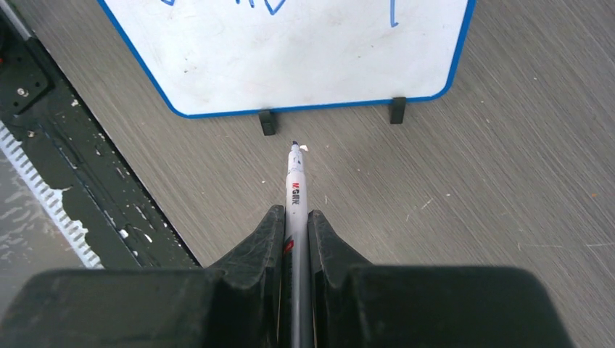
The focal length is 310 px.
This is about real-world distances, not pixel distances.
A straight line from the point at x=242, y=77 to the point at x=137, y=19 would be 4 in long.
The estimated depth of the point at x=471, y=106 from the camera is 13 in.
The range from the camera to the point at x=242, y=77 is 12 in.
